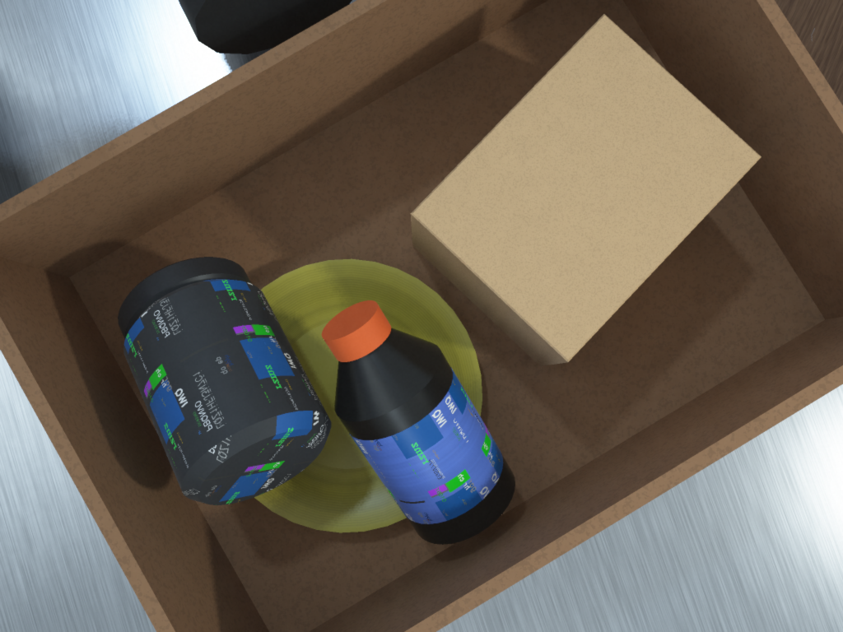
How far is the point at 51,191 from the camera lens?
0.380 metres

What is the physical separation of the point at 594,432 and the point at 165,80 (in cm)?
32.9

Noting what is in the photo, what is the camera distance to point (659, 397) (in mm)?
488

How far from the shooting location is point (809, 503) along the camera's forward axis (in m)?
0.488

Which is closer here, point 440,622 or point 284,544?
point 440,622

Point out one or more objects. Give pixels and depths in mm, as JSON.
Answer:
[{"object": "box", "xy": [579, 194], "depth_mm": 400}, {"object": "jar", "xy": [220, 381], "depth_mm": 383}]

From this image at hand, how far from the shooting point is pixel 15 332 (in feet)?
1.248

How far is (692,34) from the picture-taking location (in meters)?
0.455

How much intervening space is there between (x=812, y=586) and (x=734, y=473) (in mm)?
77

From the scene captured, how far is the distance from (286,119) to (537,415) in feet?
0.713

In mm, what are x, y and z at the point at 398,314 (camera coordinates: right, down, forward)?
(-13, -1, 483)

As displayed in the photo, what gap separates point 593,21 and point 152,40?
0.265 metres

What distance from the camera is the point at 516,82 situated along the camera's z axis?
1.651 ft

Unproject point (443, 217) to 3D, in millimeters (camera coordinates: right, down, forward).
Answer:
(10, -46, 400)

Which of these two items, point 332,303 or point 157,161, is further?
point 332,303

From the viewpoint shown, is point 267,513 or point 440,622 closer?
point 440,622

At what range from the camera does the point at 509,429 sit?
0.487m

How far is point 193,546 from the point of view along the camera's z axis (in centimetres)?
44.0
